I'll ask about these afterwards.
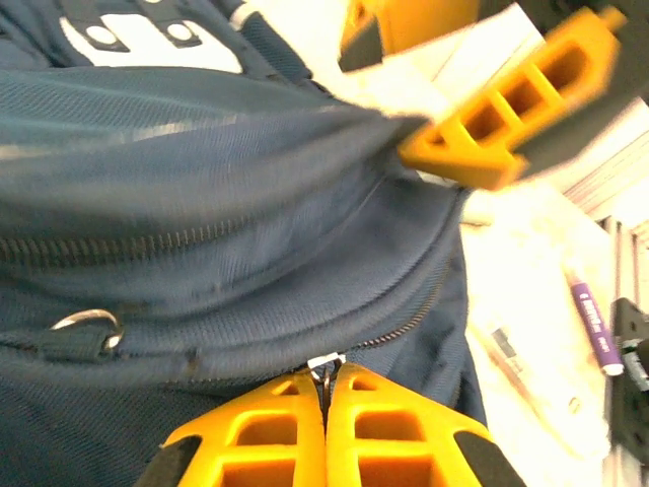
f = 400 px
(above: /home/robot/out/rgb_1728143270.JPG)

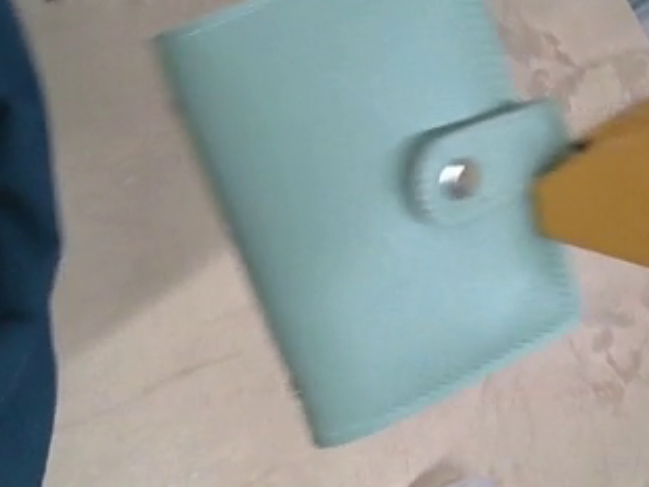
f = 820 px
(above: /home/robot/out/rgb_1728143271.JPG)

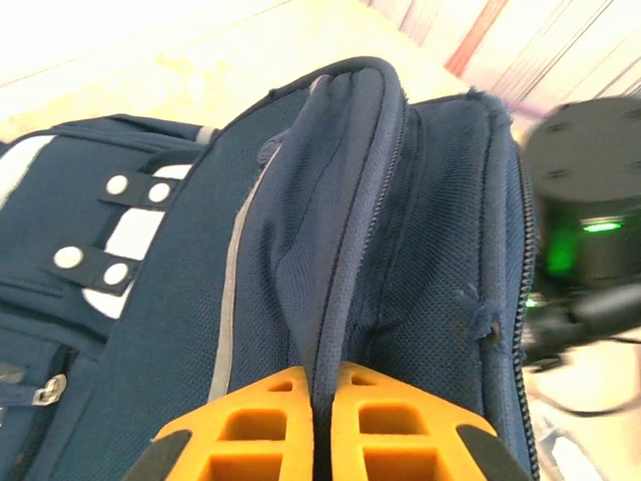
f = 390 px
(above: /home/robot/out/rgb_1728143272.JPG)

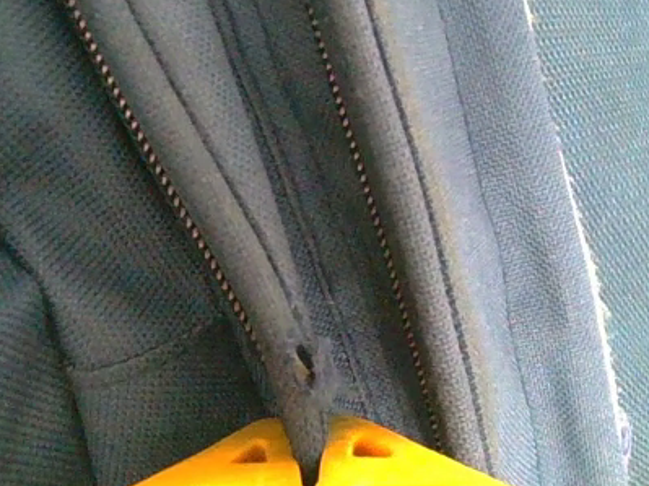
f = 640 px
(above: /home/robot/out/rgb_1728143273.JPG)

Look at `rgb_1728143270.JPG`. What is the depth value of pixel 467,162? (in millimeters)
Maybe 118 mm.
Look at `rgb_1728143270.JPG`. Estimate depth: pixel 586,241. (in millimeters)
517 mm or so.
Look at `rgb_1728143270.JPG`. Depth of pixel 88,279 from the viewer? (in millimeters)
The depth is 80 mm.
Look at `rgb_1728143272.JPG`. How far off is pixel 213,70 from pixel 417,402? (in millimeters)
Somewhere around 496 mm.
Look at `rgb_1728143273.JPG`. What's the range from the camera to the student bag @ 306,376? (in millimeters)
It's about 80 mm away.
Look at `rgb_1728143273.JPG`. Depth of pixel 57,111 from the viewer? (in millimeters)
The depth is 77 mm.
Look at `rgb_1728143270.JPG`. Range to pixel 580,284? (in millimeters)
428 mm.
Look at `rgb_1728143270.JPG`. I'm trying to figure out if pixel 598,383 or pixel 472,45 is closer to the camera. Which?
Pretty sure it's pixel 598,383.
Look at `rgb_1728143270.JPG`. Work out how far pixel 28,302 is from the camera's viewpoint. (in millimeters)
Close to 81 mm.
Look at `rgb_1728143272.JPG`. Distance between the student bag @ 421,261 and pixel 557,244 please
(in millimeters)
Estimated: 93 mm.
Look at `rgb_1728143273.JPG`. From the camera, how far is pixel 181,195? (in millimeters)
Close to 75 mm.
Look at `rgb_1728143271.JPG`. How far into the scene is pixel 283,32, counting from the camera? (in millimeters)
Maybe 176 mm.
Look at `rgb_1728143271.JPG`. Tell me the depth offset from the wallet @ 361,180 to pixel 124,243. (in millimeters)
That's about 96 mm.
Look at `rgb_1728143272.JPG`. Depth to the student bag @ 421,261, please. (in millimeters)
Somewhere near 99 mm.
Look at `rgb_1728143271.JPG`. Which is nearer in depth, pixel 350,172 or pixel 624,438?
Pixel 350,172 is closer to the camera.
